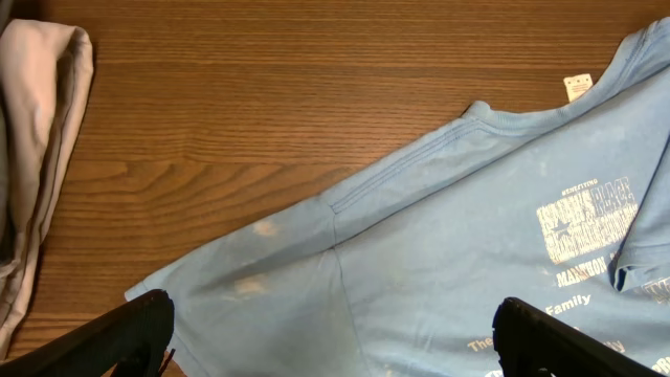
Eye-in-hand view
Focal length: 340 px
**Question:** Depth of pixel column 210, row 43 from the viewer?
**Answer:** 30.1 cm.

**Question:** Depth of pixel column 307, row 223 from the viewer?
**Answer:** 28.6 cm.

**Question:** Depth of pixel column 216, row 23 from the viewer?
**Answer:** 30.3 cm.

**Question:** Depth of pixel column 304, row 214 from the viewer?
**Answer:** 28.6 cm.

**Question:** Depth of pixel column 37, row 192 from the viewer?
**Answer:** 25.3 cm.

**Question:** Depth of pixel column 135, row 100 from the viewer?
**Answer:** 29.1 cm.

